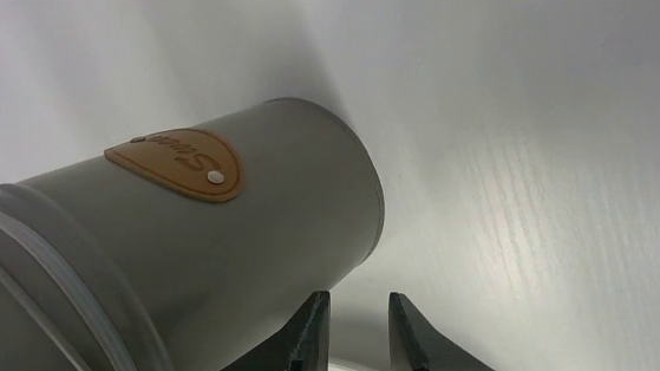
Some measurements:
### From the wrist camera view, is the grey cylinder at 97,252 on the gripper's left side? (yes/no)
yes

